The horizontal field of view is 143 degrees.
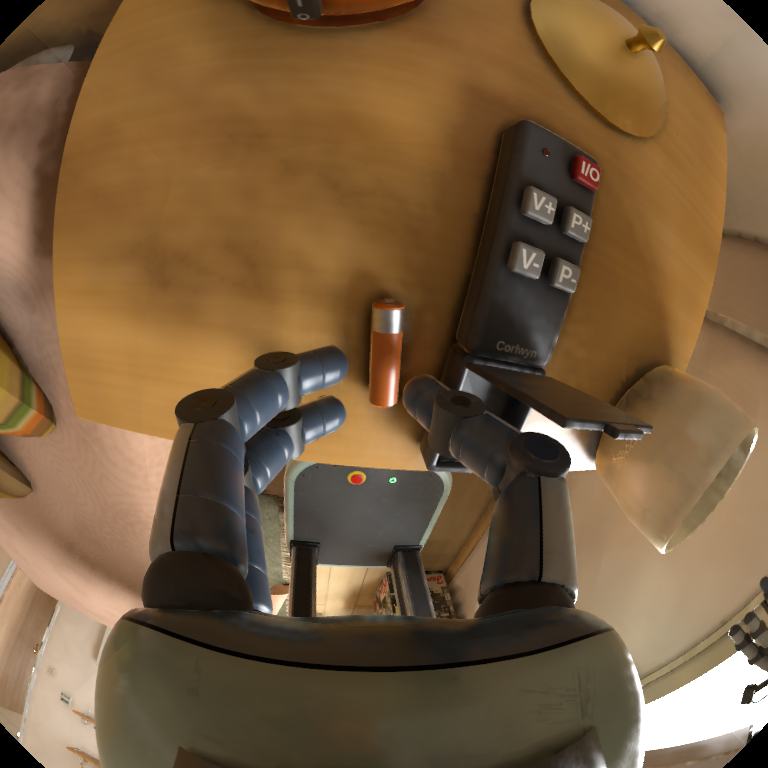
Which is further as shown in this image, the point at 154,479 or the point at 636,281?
the point at 154,479

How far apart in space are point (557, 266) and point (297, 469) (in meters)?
0.756

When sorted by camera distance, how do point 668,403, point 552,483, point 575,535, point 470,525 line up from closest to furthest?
point 552,483, point 668,403, point 575,535, point 470,525

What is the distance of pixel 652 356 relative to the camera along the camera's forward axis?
6.83 inches

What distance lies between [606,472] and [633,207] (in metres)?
0.182

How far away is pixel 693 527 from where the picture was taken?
0.447 ft

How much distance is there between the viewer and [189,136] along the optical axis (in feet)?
0.288

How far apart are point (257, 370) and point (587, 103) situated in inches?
8.41

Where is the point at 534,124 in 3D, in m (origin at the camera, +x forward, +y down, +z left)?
(0.087, -0.110, -0.064)

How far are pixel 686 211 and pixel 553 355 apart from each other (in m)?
0.173

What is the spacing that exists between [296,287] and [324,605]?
2136 millimetres

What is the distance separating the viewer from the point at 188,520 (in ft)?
0.131

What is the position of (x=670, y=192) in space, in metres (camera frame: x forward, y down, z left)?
(0.117, -0.133, -0.199)

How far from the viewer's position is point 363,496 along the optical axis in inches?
32.27

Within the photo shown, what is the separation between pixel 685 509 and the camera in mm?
103

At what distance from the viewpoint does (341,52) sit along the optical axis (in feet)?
0.261

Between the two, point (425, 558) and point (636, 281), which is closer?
point (636, 281)

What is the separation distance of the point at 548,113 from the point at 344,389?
0.605ft

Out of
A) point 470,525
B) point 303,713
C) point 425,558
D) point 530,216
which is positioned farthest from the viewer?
point 425,558

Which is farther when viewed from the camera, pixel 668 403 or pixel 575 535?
pixel 575 535

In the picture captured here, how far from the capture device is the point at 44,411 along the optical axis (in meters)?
0.221

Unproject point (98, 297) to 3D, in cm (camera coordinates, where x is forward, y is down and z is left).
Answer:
(11.1, -4.7, 15.4)

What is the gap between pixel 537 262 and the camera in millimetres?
109
